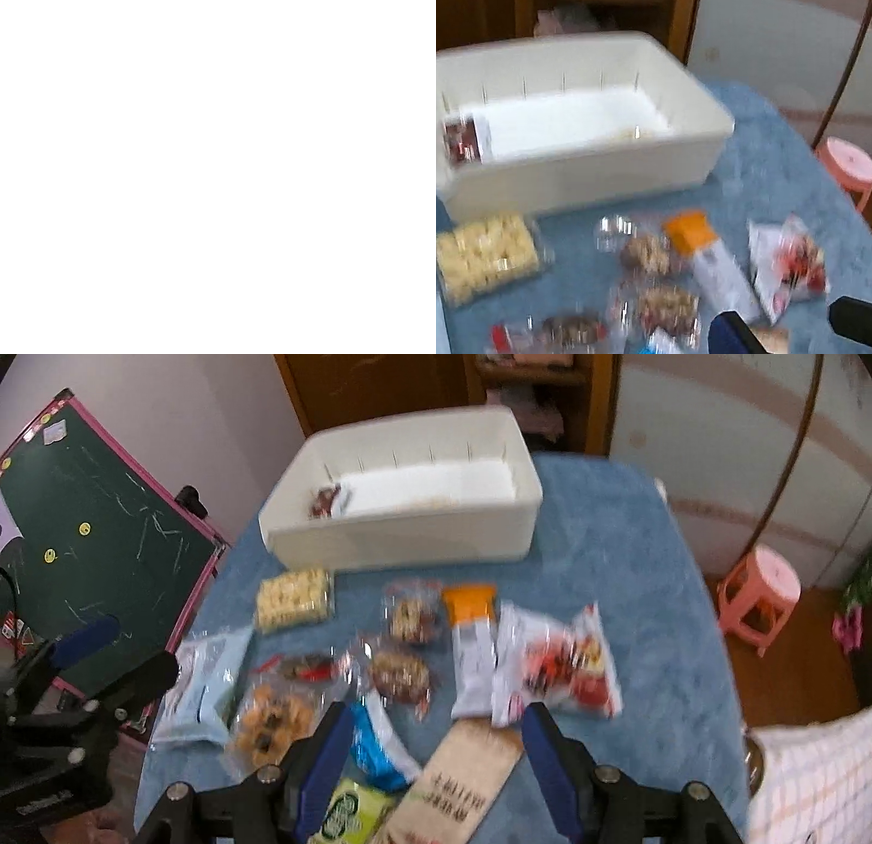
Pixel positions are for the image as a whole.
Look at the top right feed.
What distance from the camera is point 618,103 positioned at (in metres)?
0.540

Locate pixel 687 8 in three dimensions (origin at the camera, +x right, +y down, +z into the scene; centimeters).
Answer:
(10.6, -44.1, 90.7)

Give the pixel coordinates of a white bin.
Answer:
(584, 173)

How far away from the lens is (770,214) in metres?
0.432

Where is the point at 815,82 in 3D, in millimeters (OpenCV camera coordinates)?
(629, -363, 1283)

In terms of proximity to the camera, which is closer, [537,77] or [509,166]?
[509,166]

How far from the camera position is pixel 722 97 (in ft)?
2.036

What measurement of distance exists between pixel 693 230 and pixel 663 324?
10.7 cm

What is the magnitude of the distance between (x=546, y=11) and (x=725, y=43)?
0.742 metres

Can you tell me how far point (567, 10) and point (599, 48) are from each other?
912mm

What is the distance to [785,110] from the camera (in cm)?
133.6

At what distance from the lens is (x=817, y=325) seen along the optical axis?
330mm

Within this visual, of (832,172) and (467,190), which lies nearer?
(467,190)

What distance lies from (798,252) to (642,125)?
275 millimetres

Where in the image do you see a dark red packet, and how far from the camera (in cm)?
(460, 140), 39.6 cm

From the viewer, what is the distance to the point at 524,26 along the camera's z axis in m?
1.371

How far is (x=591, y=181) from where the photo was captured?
1.155 ft

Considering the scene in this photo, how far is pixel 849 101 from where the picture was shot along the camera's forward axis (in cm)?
142.9

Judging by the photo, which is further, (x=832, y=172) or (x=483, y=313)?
(x=832, y=172)
